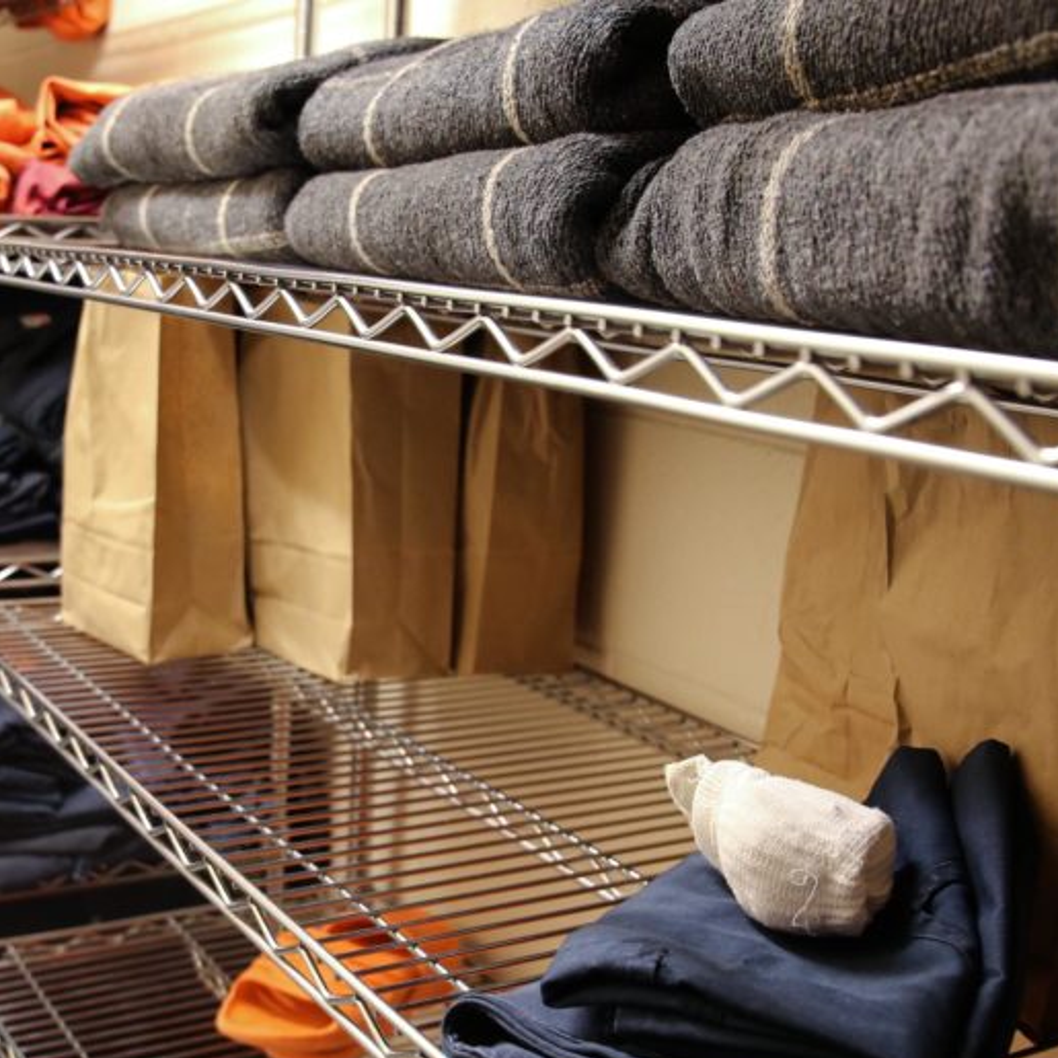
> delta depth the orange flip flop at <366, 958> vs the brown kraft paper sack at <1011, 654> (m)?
0.69
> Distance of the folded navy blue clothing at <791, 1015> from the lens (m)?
1.46
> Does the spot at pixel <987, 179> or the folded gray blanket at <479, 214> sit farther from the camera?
folded gray blanket at <479, 214>
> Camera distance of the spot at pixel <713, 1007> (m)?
1.50
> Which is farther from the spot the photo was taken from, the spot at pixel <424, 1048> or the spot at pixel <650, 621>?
spot at pixel <650, 621>
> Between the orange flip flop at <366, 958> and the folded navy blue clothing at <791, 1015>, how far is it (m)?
0.97
